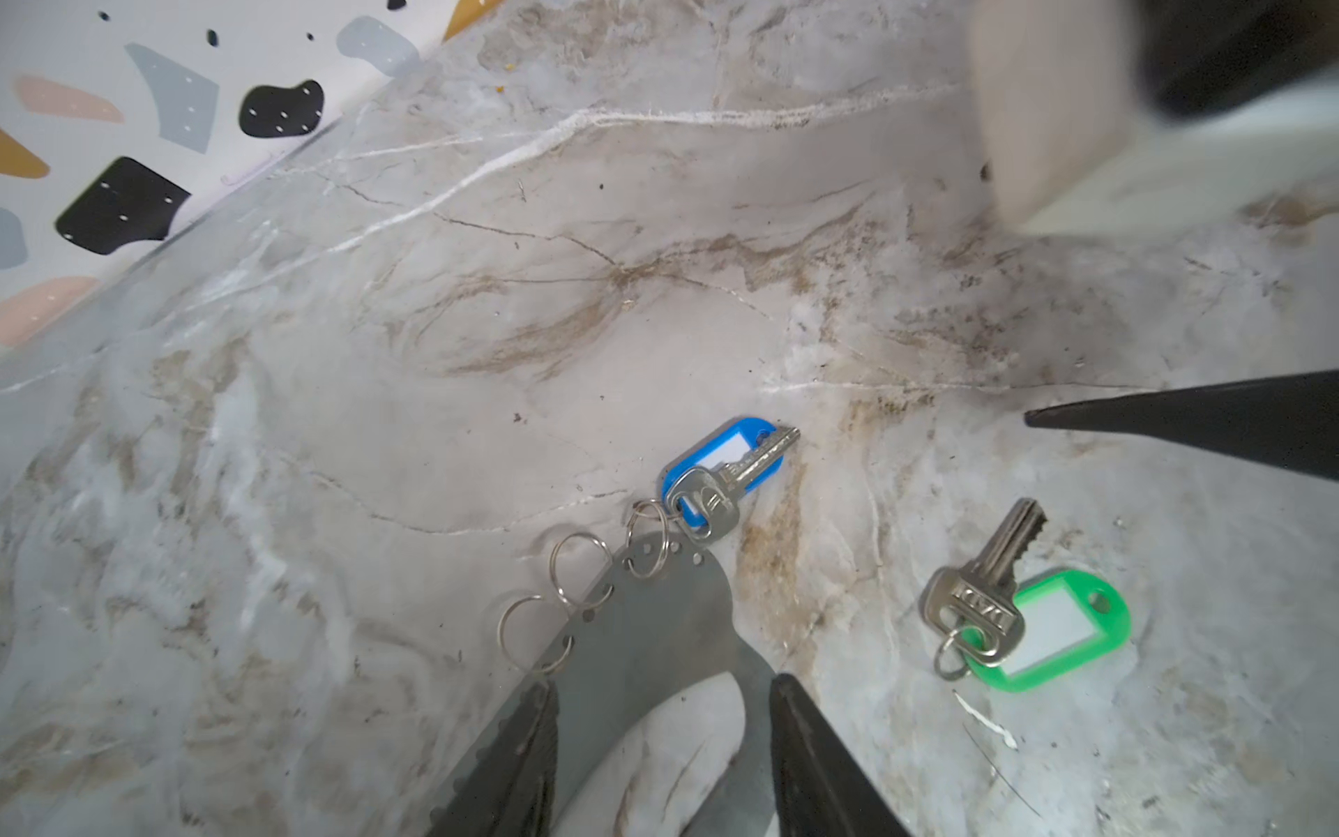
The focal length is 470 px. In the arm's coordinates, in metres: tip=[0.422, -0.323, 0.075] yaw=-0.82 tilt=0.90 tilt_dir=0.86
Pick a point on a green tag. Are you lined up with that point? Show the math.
Green tag: at (1076, 614)
Where the gripper would land if lowered straight down: (681, 696)
Gap right in the picture ≈ 0.120 m
Gap up in the picture ≈ 0.020 m
Picture right, in the arm's axes = (cos(yaw), sin(yaw)) = (cos(-0.82), sin(-0.82)) = (0.682, -0.731)
Picture up, in the arm's axes = (-sin(yaw), cos(yaw)) = (0.731, 0.682)
Move = gap right * picture right + gap up * picture up = 0.120 * (0.682, -0.731) + 0.020 * (0.731, 0.682) = (0.096, -0.074) m
Target = tip + move = (0.422, -0.323) + (0.096, -0.074) = (0.518, -0.397) m
Length of the move = sqrt(0.096^2 + (-0.074)^2) = 0.121 m
Lined up (within 0.02 m)? 0.121 >= 0.02, so no
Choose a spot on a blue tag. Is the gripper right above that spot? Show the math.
Blue tag: at (736, 437)
Where the gripper would land if lowered straight down: (681, 696)
Gap right in the picture ≈ 0.023 m
Gap up in the picture ≈ 0.079 m
Picture right, in the arm's axes = (cos(yaw), sin(yaw)) = (cos(-0.82), sin(-0.82)) = (0.682, -0.731)
Picture up, in the arm's axes = (-sin(yaw), cos(yaw)) = (0.731, 0.682)
Move = gap right * picture right + gap up * picture up = 0.023 * (0.682, -0.731) + 0.079 * (0.731, 0.682) = (0.073, 0.037) m
Target = tip + move = (0.422, -0.323) + (0.073, 0.037) = (0.495, -0.286) m
Length of the move = sqrt(0.073^2 + 0.037^2) = 0.082 m
Lined up (within 0.02 m)? 0.082 >= 0.02, so no
